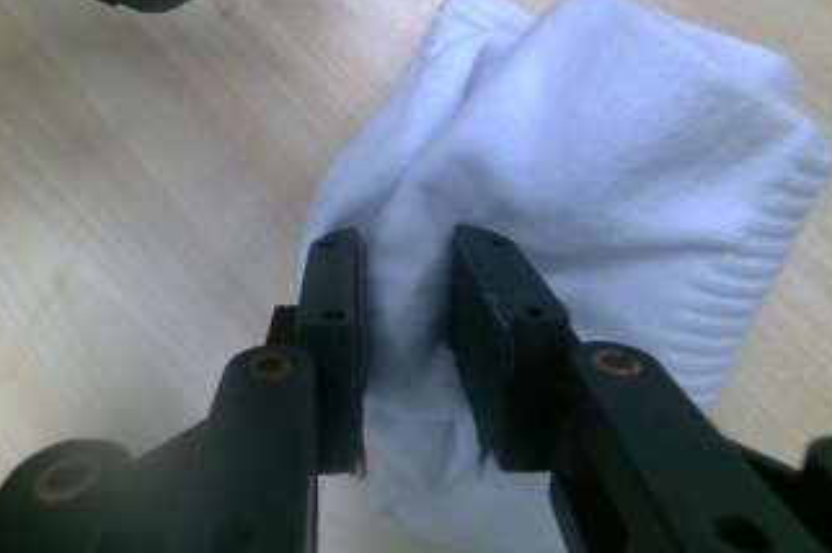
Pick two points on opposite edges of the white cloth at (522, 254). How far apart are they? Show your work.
Real size ≈ 7.5 cm
Edges: (339, 161), (730, 361)
Size in the image = √((730 - 339)² + (361 - 161)²) = 439 px
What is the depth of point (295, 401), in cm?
6.1
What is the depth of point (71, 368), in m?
0.15
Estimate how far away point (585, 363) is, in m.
0.07
